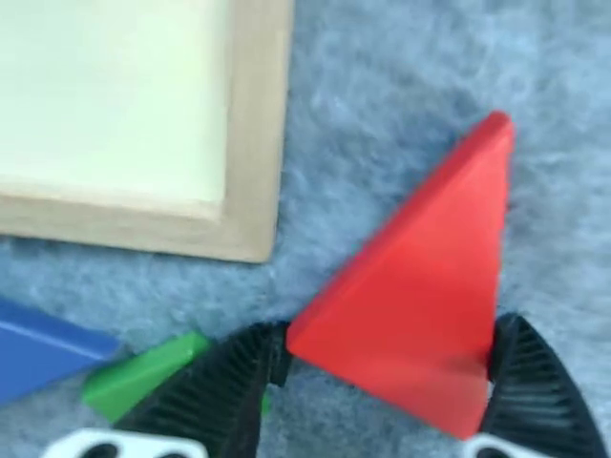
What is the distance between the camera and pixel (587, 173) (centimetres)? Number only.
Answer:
9.2
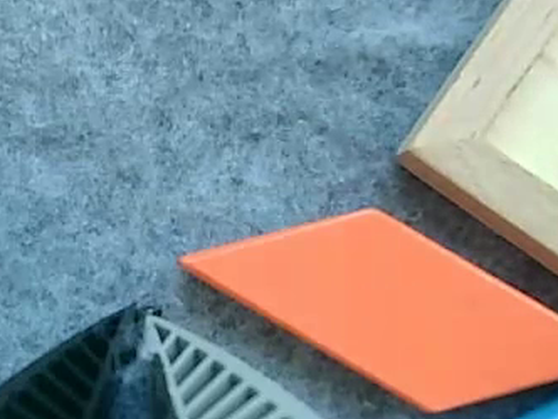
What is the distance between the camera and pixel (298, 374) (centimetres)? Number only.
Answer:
13.3
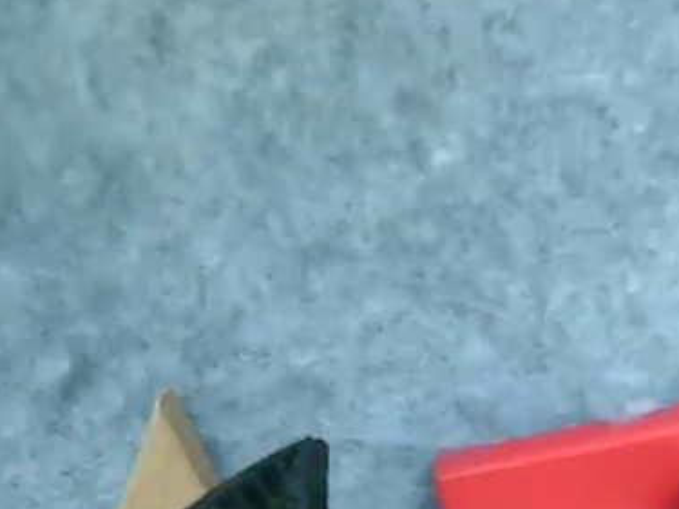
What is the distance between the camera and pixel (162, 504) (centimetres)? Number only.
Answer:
13.5
